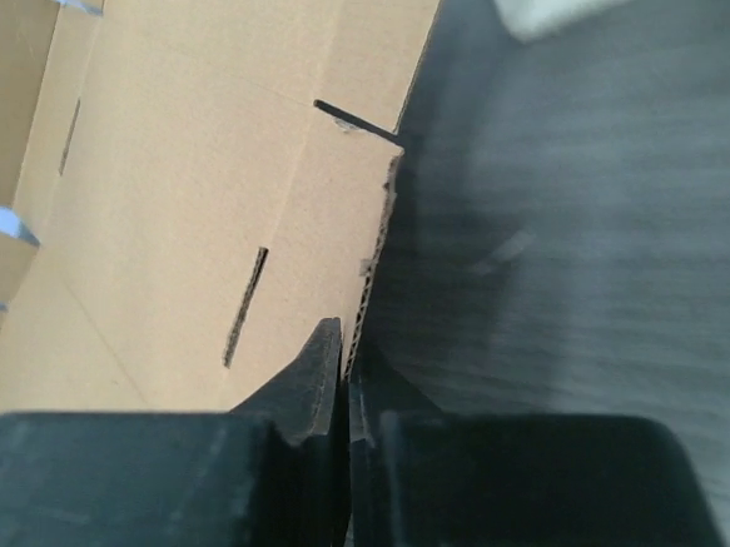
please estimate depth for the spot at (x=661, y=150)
Its depth is about 156 mm.
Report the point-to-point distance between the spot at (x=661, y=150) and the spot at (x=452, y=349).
94 mm or so.
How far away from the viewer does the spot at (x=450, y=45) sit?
I'd say 210 mm.
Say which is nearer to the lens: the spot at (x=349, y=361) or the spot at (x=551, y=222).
The spot at (x=349, y=361) is closer.
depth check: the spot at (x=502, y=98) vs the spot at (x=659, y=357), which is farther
The spot at (x=502, y=98) is the more distant one.
